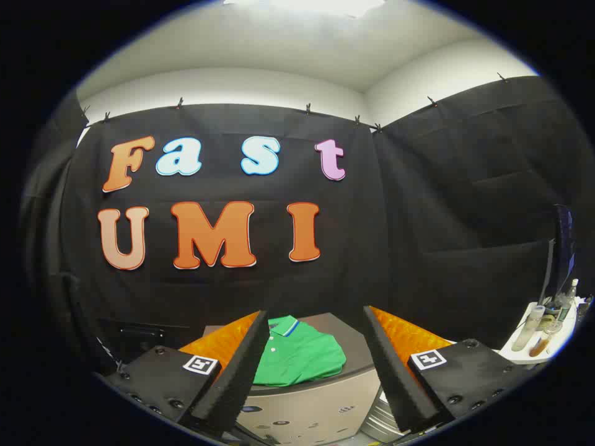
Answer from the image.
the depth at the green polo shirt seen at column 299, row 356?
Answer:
12.8 in
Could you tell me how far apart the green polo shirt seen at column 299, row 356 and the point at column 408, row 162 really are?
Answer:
46.7 in
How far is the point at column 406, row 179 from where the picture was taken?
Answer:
40.2 in
